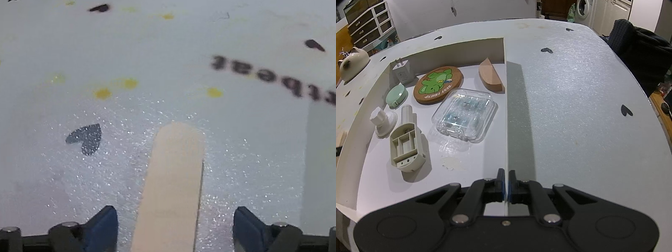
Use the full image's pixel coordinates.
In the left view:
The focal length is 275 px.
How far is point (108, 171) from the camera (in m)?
0.18
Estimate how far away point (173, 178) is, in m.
0.17
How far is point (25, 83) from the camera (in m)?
0.24
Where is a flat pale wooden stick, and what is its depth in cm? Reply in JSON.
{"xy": [171, 203], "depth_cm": 15.7}
